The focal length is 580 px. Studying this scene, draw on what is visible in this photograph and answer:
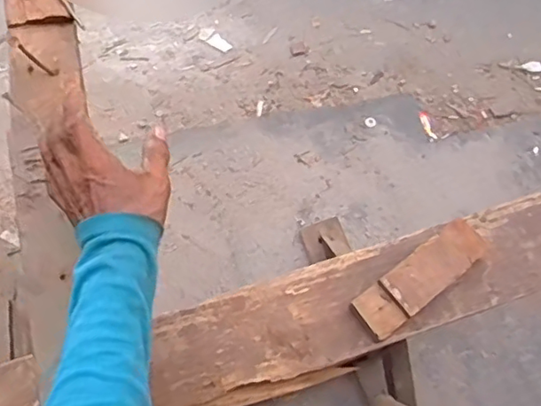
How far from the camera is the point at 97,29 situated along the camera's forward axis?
71.74 inches

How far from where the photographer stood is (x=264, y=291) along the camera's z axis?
76.2 centimetres

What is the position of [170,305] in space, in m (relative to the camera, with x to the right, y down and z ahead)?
(-0.249, 0.256, 1.462)

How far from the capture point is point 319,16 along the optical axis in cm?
189.6

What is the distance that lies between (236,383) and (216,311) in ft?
0.302

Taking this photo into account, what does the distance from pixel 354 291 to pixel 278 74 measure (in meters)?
1.133

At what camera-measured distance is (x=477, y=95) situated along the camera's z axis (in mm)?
1760

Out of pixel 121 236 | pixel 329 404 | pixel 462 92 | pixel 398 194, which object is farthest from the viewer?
pixel 462 92

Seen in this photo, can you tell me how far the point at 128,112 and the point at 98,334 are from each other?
130.3 centimetres

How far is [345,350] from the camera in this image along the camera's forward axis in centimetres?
74.5

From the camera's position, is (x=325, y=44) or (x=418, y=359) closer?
(x=418, y=359)

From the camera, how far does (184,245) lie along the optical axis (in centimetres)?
153.1

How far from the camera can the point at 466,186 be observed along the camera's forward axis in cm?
163.0

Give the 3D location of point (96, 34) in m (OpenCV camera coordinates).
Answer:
(-0.543, -0.527, 1.812)

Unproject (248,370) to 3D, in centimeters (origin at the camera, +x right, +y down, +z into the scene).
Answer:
(-2.7, 20.8, 72.5)

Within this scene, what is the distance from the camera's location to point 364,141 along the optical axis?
65.62 inches

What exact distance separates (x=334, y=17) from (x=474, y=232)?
4.309 feet

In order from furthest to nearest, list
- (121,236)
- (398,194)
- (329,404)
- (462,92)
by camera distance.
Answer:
1. (462,92)
2. (398,194)
3. (329,404)
4. (121,236)

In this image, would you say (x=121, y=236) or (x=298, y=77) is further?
(x=298, y=77)

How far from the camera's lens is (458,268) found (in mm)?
743

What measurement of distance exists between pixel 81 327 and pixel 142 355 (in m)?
0.054

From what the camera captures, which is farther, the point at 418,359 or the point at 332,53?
the point at 332,53

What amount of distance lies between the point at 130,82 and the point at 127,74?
6.0 cm
